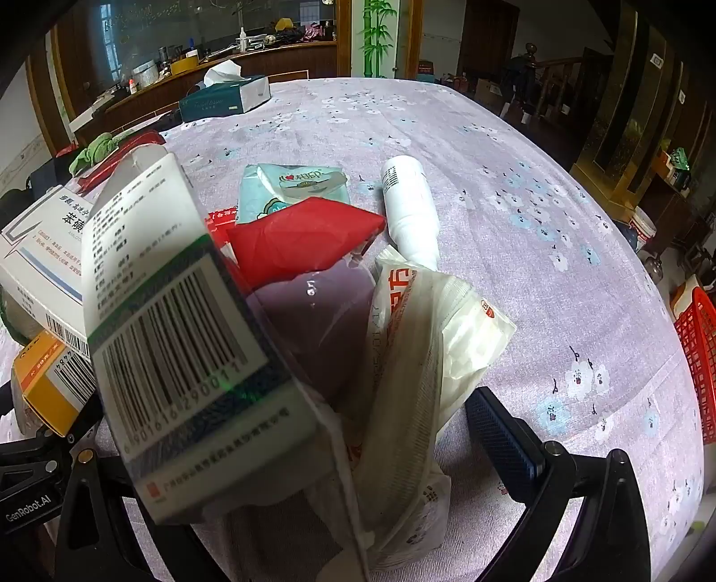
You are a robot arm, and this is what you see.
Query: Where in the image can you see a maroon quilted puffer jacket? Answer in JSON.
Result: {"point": null}
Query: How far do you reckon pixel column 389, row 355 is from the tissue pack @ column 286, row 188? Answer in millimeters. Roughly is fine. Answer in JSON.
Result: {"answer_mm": 92}
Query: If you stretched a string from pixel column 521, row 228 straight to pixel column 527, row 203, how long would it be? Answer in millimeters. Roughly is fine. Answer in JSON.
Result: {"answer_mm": 46}
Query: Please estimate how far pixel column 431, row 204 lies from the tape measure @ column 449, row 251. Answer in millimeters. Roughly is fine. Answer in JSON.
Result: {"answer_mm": null}
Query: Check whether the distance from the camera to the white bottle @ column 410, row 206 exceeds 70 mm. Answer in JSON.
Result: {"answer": true}
